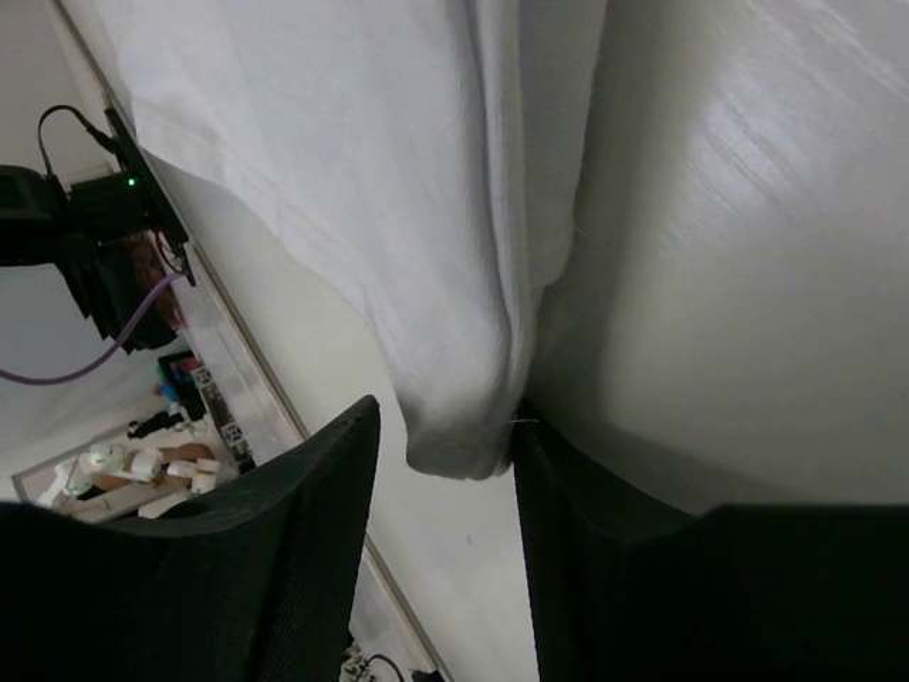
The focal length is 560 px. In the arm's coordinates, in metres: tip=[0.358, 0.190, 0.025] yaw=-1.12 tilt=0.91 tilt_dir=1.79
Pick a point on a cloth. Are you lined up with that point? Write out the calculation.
Cloth: pixel (441, 178)
Where the gripper would land, going straight down: (445, 408)
Gap right in the image ≈ 0.009 m
Gap up in the image ≈ 0.069 m
Image right, in the arm's axes = (cos(yaw), sin(yaw)) = (cos(-1.12), sin(-1.12)) = (0.436, -0.900)
Image up, in the arm's axes = (-sin(yaw), cos(yaw)) = (0.900, 0.436)
Move = gap right * image right + gap up * image up = 0.009 * (0.436, -0.900) + 0.069 * (0.900, 0.436) = (0.066, 0.022) m
Goal = tip + move = (0.358, 0.190) + (0.066, 0.022) = (0.424, 0.212) m
Distance to move = sqrt(0.066^2 + 0.022^2) = 0.070 m
Lined up (within 0.02 m)? 0.070 >= 0.02, so no
